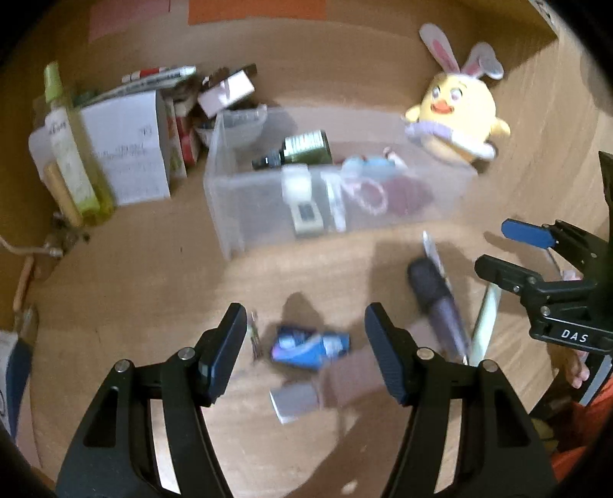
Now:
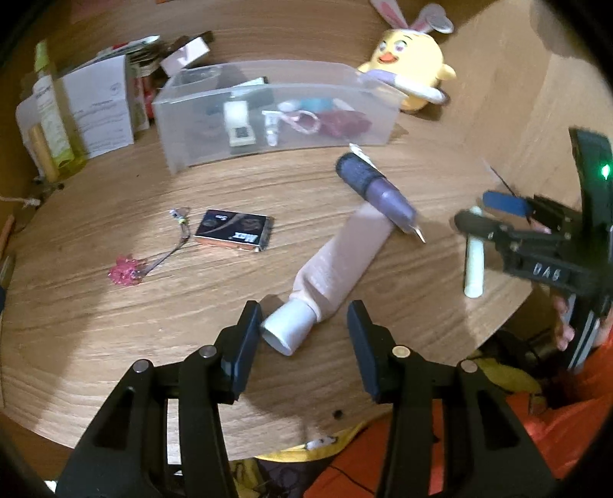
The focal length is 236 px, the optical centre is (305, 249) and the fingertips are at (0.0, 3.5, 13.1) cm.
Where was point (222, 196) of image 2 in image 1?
[289, 299]
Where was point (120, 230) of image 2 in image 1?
[170, 329]
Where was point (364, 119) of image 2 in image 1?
[429, 190]
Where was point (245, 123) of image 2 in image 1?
[309, 200]
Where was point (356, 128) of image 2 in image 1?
[421, 200]
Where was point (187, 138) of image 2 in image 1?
[243, 216]
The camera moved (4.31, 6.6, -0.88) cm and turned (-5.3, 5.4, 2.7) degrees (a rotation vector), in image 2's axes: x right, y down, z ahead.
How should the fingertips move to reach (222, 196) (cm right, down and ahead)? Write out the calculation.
Match in image 1: (289, 299)
Lens distortion: small
With the camera's turn undone = (289, 299) rotated by (5.3, -5.4, -2.7) degrees = (269, 278)
Disparity in y = 278 - 196 = 82 px
Pixels from centre = 278 - 249 = 29 px
Depth = (focal length * move down - pixels from centre * move ahead) / disparity = (236 * 6.6 - 29 * (-0.88)) / 82 = (1557.6 - (-25.52)) / 82 = 1583.12 / 82 = 19.3 cm
Right of the camera: about -7.3 cm
Down from the camera: about -4.6 cm
From the fingertips = (right, down, depth) - fingertips = (-7.3, -4.6, 19.3) - (0.0, 3.5, 13.1) = (-7.3, -8.1, 6.2) cm
Between the fingers? no
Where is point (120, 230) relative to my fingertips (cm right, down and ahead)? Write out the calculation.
Match in image 1: (170, 329)
Lens distortion: too large to triangulate
Depth: about 15.2 cm
Right of the camera: about -15.5 cm
Down from the camera: about -1.5 cm
From the fingertips = (right, down, depth) - fingertips = (-15.5, -1.5, 15.2) - (0.0, 3.5, 13.1) = (-15.5, -5.0, 2.1) cm
Between the fingers? no
